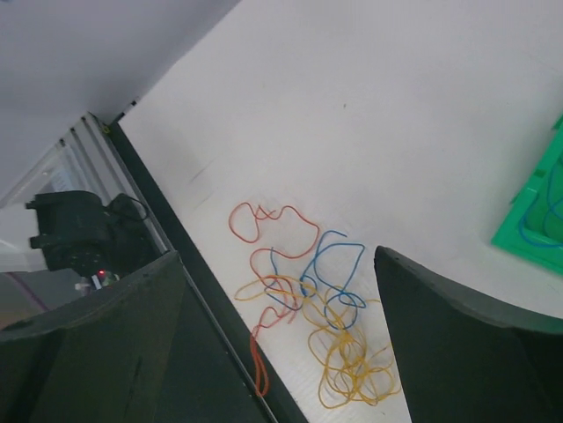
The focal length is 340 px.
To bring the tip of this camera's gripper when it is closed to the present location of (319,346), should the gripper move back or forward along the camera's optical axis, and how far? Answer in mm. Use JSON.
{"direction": "forward", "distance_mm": 223}

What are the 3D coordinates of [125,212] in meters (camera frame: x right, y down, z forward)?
(-0.227, -0.005, 0.493)

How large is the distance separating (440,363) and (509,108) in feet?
1.245

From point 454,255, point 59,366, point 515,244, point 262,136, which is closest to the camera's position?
point 59,366

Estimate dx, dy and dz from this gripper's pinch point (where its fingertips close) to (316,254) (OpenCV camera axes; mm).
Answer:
(41, 27, 252)

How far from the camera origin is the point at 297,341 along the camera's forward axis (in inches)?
15.07

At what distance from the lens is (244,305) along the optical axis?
41.7cm

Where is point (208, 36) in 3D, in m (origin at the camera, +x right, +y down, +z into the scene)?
(-0.126, -0.302, 0.574)

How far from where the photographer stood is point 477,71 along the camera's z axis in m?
0.392

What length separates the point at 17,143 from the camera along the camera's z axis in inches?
23.20

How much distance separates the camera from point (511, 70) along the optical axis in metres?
0.378

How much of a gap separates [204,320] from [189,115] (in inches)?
12.32

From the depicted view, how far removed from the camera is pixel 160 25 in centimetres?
58.6

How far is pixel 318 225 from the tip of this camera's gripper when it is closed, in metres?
0.266

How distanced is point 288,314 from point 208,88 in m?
0.367

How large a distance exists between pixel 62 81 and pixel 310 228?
486 mm

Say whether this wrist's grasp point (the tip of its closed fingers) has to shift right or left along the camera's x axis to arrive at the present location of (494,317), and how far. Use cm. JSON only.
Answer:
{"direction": "right", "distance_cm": 4.7}

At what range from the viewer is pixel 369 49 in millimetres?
452

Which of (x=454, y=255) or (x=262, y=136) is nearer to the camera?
(x=454, y=255)

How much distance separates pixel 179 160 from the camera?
0.519 meters

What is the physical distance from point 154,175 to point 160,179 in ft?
0.048

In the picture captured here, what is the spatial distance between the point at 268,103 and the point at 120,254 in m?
0.285

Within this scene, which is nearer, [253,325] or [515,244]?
[515,244]

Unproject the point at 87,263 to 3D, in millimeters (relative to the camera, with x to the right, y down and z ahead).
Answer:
(-224, 55, 391)

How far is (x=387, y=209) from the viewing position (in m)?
0.387

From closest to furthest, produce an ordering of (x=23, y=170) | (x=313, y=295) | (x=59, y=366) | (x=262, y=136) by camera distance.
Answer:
(x=59, y=366) < (x=313, y=295) < (x=262, y=136) < (x=23, y=170)

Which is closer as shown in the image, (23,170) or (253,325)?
(253,325)
